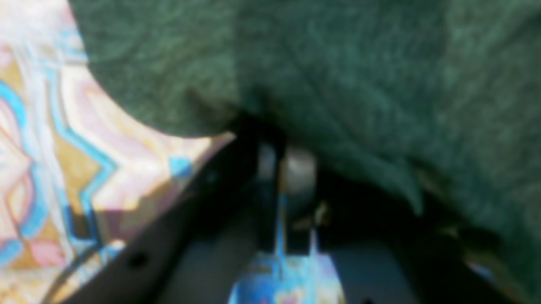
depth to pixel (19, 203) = 13.3 cm
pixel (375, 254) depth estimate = 7.1 cm
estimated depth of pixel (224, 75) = 10.4 cm
